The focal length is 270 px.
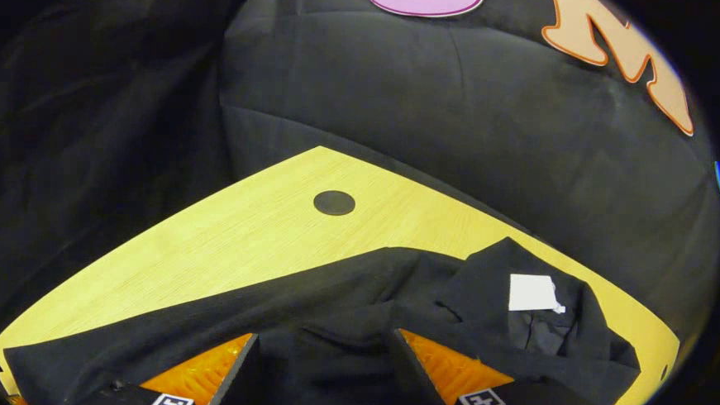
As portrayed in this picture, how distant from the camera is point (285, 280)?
0.626 ft

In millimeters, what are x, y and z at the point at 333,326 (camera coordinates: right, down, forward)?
(-15, 91, 159)

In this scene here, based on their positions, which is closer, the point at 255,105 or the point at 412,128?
the point at 412,128

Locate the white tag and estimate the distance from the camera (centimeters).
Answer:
(533, 293), 22.0 centimeters

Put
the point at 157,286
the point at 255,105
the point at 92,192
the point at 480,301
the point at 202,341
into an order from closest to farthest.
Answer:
the point at 202,341 → the point at 157,286 → the point at 480,301 → the point at 92,192 → the point at 255,105

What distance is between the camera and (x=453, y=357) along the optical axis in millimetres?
101

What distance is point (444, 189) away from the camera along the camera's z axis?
0.500 metres

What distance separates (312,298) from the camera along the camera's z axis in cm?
17.9

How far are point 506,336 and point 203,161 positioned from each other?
82.5cm

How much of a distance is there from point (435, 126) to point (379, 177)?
0.582ft

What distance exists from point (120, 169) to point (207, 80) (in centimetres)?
35.4

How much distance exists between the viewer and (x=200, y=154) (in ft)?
2.234

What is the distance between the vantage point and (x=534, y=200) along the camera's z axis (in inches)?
15.79

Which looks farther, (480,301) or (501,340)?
(480,301)

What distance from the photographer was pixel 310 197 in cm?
30.6

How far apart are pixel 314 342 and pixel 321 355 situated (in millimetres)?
12

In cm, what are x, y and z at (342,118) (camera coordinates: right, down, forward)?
(-3.0, -20.1, 54.9)

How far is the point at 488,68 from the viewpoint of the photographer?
36.5 centimetres
